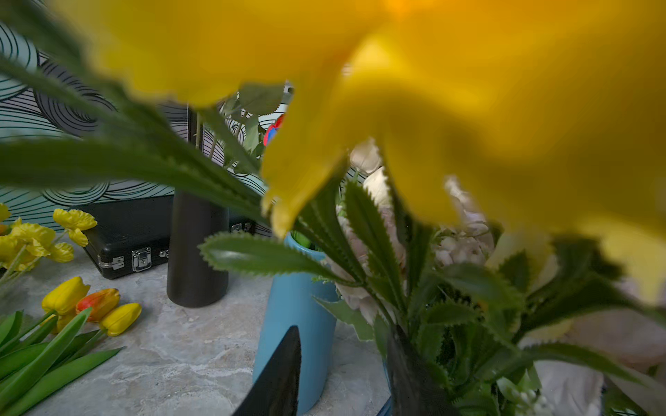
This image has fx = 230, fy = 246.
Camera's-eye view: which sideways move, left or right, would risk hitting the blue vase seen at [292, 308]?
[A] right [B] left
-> B
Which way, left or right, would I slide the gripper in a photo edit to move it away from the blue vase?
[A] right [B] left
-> A
